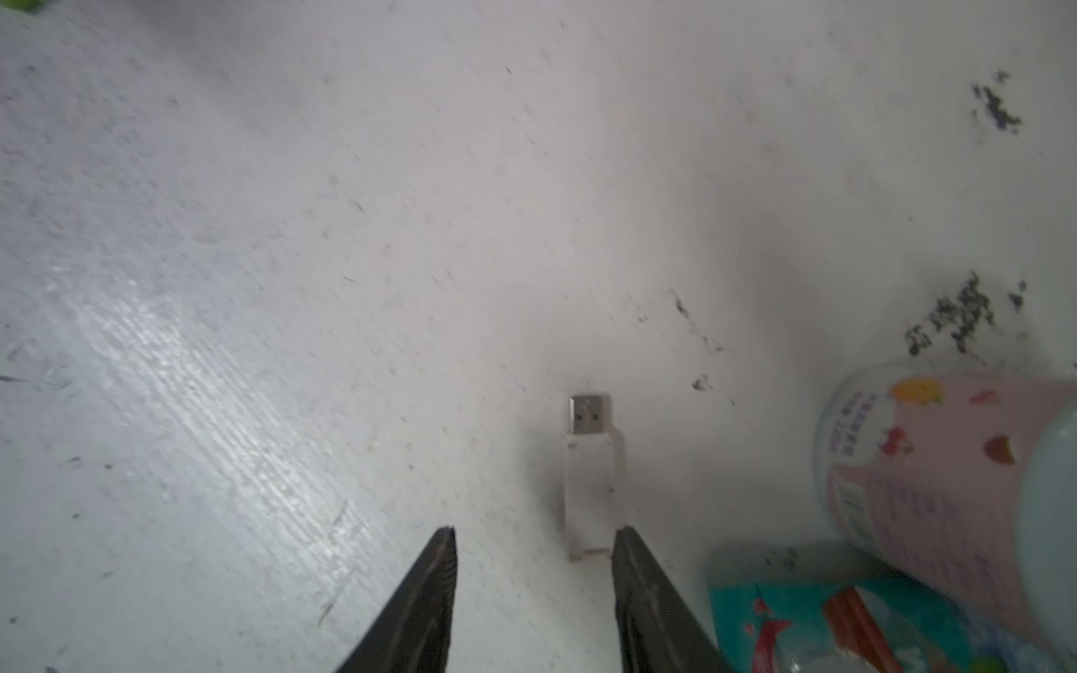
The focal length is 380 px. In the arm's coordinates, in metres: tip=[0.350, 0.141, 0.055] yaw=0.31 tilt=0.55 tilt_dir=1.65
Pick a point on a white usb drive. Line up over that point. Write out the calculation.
White usb drive: at (592, 488)
Where the gripper would land: (521, 492)
Gap right in the picture ≈ 0.026 m
Gap up in the picture ≈ 0.001 m
Picture right, in the arm's axes = (cos(yaw), sin(yaw)) = (cos(0.31), sin(0.31)) = (0.952, 0.305)
Picture up, in the arm's axes = (-sin(yaw), cos(yaw)) = (-0.305, 0.952)
Move = gap right × picture right + gap up × picture up = 0.026 × (0.952, 0.305) + 0.001 × (-0.305, 0.952) = (0.024, 0.009) m
Goal = tip + move = (0.350, 0.141) + (0.024, 0.009) = (0.374, 0.150) m
Length of the move = √(0.024² + 0.009²) = 0.026 m
Lined up before the move (within 0.02 m)? 0.026 ≥ 0.02, so no
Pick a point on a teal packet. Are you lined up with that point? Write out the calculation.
Teal packet: at (846, 617)
Where the gripper would land: (521, 492)
Gap right in the picture ≈ 0.112 m
Gap up in the picture ≈ -0.039 m
Picture right, in the arm's axes = (cos(yaw), sin(yaw)) = (cos(0.31), sin(0.31)) = (0.952, 0.305)
Picture up, in the arm's axes = (-sin(yaw), cos(yaw)) = (-0.305, 0.952)
Move = gap right × picture right + gap up × picture up = 0.112 × (0.952, 0.305) + (-0.039) × (-0.305, 0.952) = (0.119, -0.003) m
Goal = tip + move = (0.350, 0.141) + (0.119, -0.003) = (0.469, 0.138) m
Length of the move = √(0.119² + (-0.003)²) = 0.119 m
Lined up (within 0.02 m)? 0.119 ≥ 0.02, so no
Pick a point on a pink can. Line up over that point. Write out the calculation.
Pink can: at (945, 483)
Where the gripper would land: (521, 492)
Gap right in the picture ≈ 0.123 m
Gap up in the picture ≈ 0.011 m
Picture right, in the arm's axes = (cos(yaw), sin(yaw)) = (cos(0.31), sin(0.31)) = (0.952, 0.305)
Picture up, in the arm's axes = (-sin(yaw), cos(yaw)) = (-0.305, 0.952)
Move = gap right × picture right + gap up × picture up = 0.123 × (0.952, 0.305) + 0.011 × (-0.305, 0.952) = (0.114, 0.048) m
Goal = tip + move = (0.350, 0.141) + (0.114, 0.048) = (0.464, 0.189) m
Length of the move = √(0.114² + 0.048²) = 0.124 m
Lined up before the move (within 0.02 m)? 0.124 ≥ 0.02, so no
